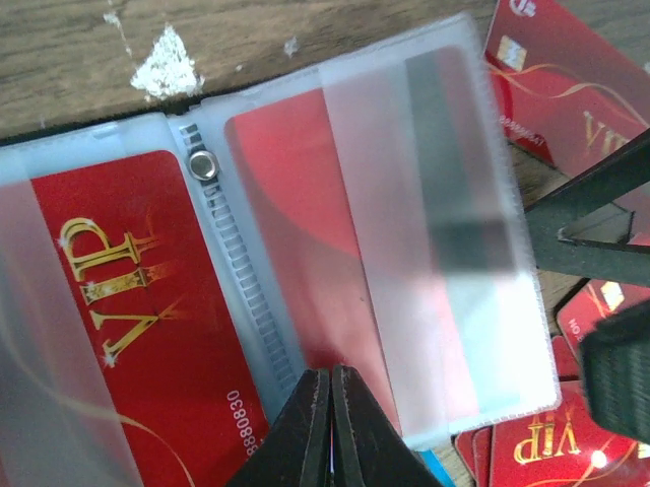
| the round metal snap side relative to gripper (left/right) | left |
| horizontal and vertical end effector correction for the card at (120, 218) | left by 0.042 metres and up by 0.044 metres |
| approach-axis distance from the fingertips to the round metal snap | 0.013 metres |
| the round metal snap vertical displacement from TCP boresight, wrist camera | up by 0.052 metres |
